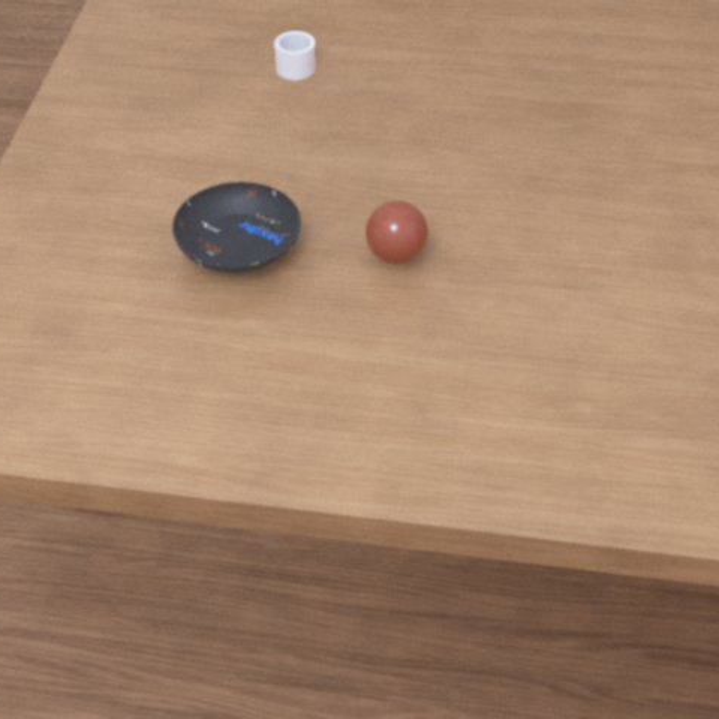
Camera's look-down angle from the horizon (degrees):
48
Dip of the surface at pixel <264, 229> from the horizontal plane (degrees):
1
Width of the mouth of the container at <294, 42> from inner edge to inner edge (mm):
26
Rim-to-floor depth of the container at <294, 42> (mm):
21
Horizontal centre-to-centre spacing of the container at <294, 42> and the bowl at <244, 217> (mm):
218
